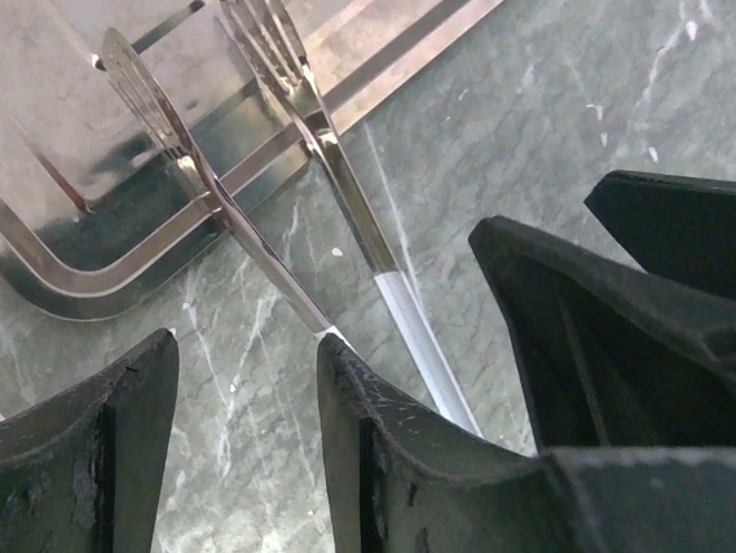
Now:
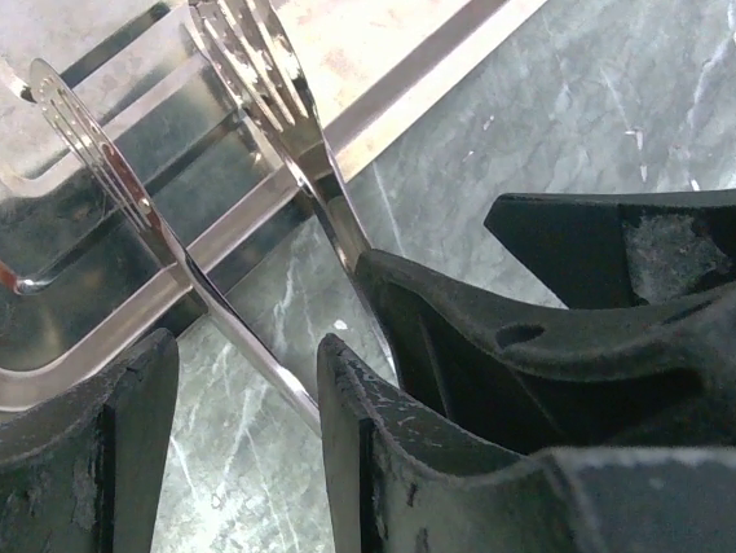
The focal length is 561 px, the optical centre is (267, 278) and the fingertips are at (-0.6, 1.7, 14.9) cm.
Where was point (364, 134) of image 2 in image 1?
[355, 98]
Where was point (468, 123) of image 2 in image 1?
[446, 94]
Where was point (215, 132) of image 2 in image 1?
[238, 96]
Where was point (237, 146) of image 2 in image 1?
[255, 107]
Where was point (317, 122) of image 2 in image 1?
[317, 91]
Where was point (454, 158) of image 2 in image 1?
[434, 122]
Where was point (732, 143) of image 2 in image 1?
[687, 117]
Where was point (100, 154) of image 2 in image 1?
[148, 110]
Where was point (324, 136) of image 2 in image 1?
[322, 104]
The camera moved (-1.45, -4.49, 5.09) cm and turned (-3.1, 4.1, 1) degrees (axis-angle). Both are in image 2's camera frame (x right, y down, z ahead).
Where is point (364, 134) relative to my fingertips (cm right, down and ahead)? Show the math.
Same point in image 1: (355, 98)
Lens distortion: small
Without the rotation = (355, 98) rotated by (3.1, -4.1, -1) degrees = (312, 64)
Disparity in y = 64 - 134 = -70 px
Pixels from centre = 64 - 278 = -214 px
Depth = (focal length * move down - pixels from centre * move ahead) / disparity = (561 * (-4.49) - (-214) * 5.09) / (-70) = (-2518.89 - (-1089.26)) / (-70) = -1429.63 / (-70) = 20.4 cm
Right of the camera = (x - centre x) * depth / focal length = (364 - 267) * 20.4 / 561 = 3.5 cm
Down from the camera = (y - centre y) * depth / focal length = (134 - 278) * 20.4 / 561 = -5.2 cm
From the fingertips = (right, down, depth) - fingertips = (3.5, -5.2, 20.4) - (-0.6, 1.7, 14.9) = (4.1, -6.9, 5.5) cm
Between the fingers? no
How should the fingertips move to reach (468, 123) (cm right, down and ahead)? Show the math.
Same point in image 1: (446, 94)
Lens distortion: small
Without the rotation = (446, 94) rotated by (3.1, -4.1, -1) degrees = (402, 61)
Disparity in x = 402 - 468 = -66 px
Pixels from centre = 402 - 267 = 135 px
Depth = (focal length * move right - pixels from centre * move ahead) / disparity = (561 * (-1.45) - 135 * 5.09) / (-66) = (-813.45 - 687.15) / (-66) = -1500.6 / (-66) = 22.7 cm
Right of the camera = (x - centre x) * depth / focal length = (468 - 267) * 22.7 / 561 = 8.1 cm
Down from the camera = (y - centre y) * depth / focal length = (123 - 278) * 22.7 / 561 = -6.3 cm
From the fingertips = (right, down, depth) - fingertips = (8.1, -6.3, 22.7) - (-0.6, 1.7, 14.9) = (8.7, -8.0, 7.8) cm
Between the fingers? no
